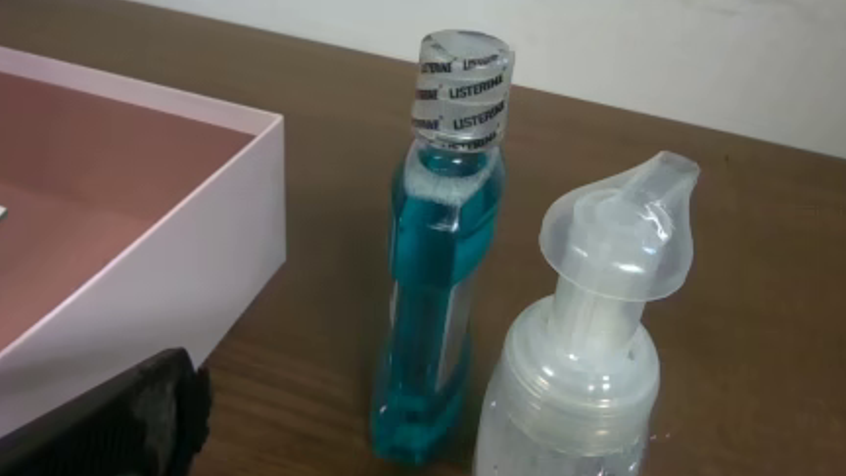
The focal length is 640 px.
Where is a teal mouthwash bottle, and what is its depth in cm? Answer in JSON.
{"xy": [441, 261], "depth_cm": 20.9}
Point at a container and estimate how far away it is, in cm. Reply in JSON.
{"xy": [177, 261], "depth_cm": 24.9}
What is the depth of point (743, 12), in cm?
55.6
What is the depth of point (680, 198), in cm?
16.2
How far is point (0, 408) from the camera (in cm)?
17.9
